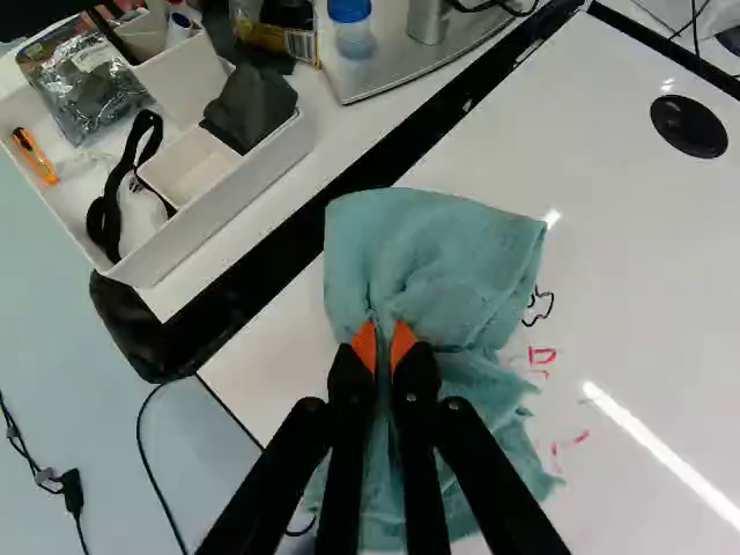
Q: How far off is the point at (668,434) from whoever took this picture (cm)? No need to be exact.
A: Approximately 19 centimeters
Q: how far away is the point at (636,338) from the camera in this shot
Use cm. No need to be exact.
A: Approximately 22 centimeters
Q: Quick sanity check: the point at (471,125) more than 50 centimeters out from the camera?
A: No
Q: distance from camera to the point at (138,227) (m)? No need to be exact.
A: Approximately 0.29 meters
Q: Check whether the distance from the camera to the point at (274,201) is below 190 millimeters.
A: No
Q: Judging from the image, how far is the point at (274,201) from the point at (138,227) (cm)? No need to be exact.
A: Approximately 15 centimeters
